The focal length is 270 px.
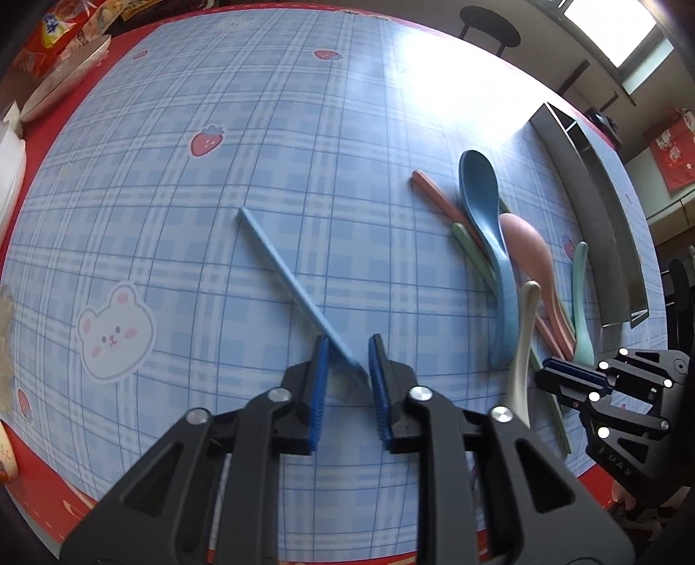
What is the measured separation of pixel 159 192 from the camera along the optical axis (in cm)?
13.5

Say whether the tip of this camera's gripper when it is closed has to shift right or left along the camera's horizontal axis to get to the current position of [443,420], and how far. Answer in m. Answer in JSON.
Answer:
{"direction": "right", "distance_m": 0.028}

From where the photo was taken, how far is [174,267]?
0.126 meters

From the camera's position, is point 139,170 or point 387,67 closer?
point 139,170

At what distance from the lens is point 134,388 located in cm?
10.4

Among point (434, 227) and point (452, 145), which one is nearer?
point (434, 227)

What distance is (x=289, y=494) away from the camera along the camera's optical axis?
0.346 ft

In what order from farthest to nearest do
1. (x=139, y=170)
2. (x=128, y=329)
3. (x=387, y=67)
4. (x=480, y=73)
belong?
(x=480, y=73) > (x=387, y=67) > (x=139, y=170) > (x=128, y=329)

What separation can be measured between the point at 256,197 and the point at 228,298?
6.1cm

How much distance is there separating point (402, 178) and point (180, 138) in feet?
0.540

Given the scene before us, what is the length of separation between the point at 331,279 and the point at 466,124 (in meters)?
0.199

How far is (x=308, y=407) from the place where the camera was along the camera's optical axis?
71 mm

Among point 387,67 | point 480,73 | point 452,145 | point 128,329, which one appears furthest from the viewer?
point 480,73

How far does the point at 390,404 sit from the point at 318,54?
30.0 cm

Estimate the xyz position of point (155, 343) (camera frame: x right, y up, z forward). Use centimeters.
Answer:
(-10.3, -3.4, 11.4)

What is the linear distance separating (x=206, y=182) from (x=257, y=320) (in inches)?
3.65

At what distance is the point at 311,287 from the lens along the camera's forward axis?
0.452ft

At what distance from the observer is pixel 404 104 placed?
0.635 feet

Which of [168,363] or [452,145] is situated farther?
[452,145]

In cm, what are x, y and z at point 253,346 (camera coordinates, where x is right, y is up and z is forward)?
(-4.7, -3.3, 12.4)

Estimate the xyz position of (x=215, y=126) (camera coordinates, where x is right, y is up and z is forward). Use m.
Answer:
(-0.097, 0.112, 0.155)

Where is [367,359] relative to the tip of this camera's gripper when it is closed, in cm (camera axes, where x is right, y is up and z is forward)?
(1.0, -0.6, 0.2)

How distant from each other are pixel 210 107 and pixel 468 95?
0.263m

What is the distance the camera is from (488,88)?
0.806 feet

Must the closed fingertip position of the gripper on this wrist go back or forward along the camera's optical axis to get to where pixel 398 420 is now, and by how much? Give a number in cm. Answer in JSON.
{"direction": "back", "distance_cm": 5.9}

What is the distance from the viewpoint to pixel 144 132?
0.144 m

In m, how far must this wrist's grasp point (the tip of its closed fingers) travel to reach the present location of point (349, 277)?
0.038
